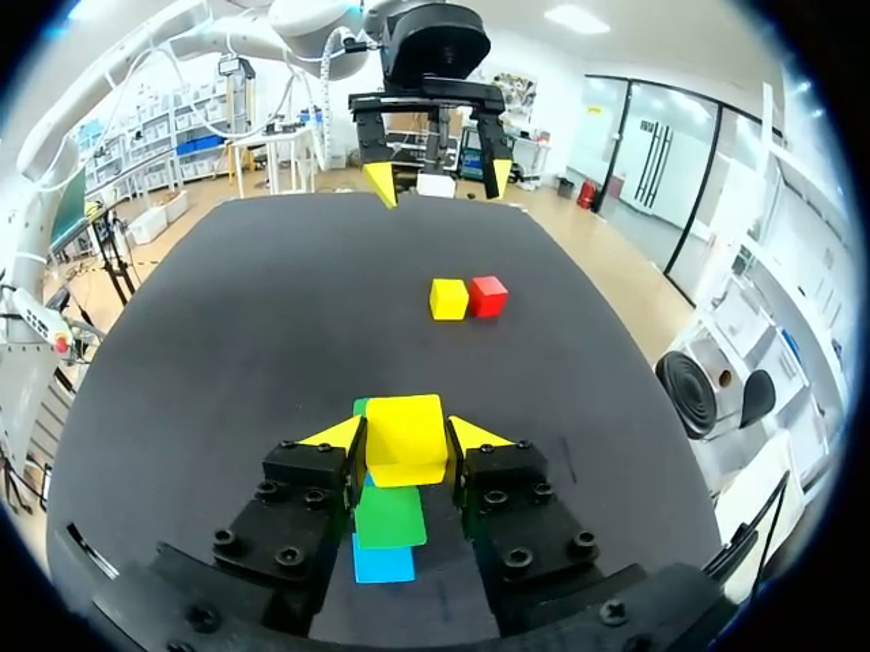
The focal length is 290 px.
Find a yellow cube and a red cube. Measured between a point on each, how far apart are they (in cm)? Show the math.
Yellow cube: at (449, 298), depth: about 27.5 cm
Red cube: at (487, 295), depth: about 28.3 cm
Difference across the image: about 4.0 cm
Depth difference = 28.3 - 27.5 = 0.8 cm
Distance = sqrt(difference across the image^2 + depth difference^2) = sqrt(4.0^2 + 0.8^2) = 4.1 cm
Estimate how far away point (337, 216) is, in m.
0.44
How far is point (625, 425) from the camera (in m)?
0.21
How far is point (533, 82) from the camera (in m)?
3.01
